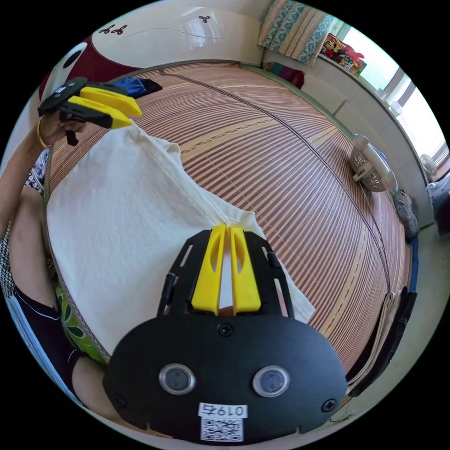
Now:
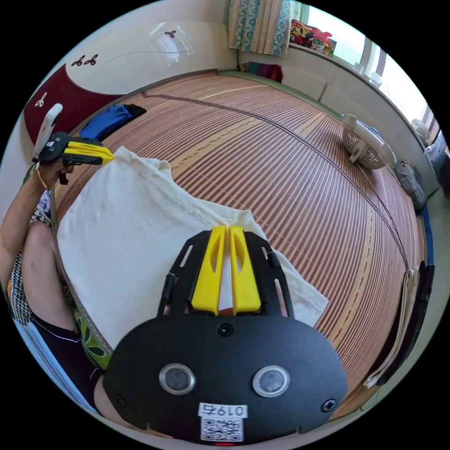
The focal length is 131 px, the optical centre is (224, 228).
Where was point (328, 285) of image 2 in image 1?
[317, 293]
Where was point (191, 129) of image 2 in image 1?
[207, 115]
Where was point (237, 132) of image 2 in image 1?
[253, 128]
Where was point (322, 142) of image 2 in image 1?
[331, 155]
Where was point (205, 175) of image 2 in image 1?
[216, 165]
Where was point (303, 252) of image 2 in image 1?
[299, 257]
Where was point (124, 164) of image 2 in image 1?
[130, 139]
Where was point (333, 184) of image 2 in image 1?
[335, 198]
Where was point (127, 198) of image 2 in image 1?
[129, 175]
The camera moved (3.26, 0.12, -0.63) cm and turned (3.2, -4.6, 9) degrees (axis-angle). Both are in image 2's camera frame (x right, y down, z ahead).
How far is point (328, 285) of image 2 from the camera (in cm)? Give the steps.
Match in image 1: (317, 293)
Lens distortion: too large to triangulate
Depth by eye ≈ 25.1 cm
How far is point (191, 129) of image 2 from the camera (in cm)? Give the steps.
Match in image 1: (207, 115)
Lens distortion: too large to triangulate
Depth by eye ≈ 41.9 cm
